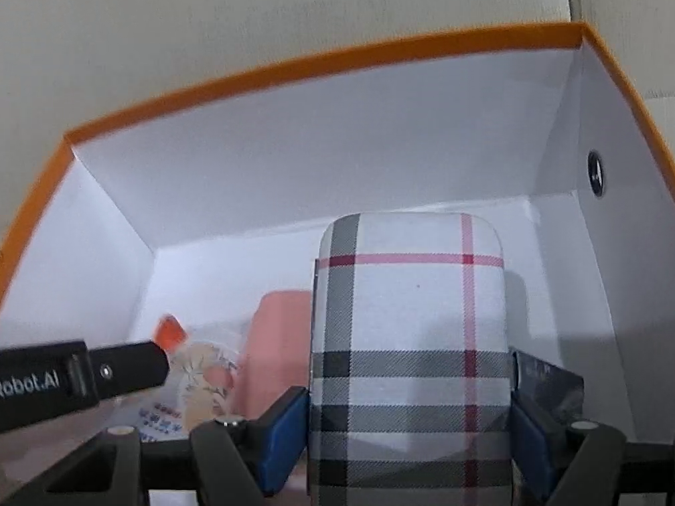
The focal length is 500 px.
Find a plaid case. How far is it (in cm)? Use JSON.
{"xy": [410, 359], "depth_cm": 12.9}
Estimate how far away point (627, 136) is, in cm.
17.5
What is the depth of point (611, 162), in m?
0.204
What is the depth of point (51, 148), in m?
0.395
